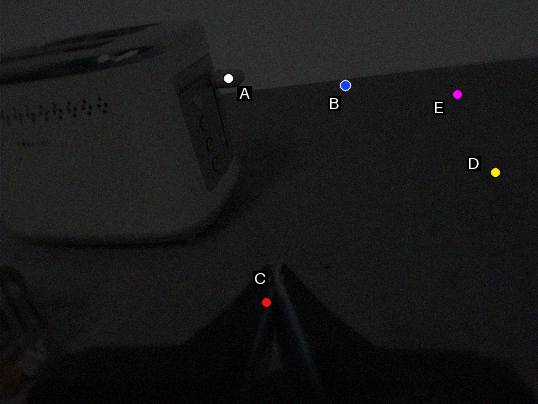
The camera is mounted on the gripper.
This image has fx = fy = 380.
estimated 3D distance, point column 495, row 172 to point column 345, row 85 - 382 mm
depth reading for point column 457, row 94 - 571 mm
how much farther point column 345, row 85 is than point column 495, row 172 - 322 mm
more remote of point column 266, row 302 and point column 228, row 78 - point column 228, row 78
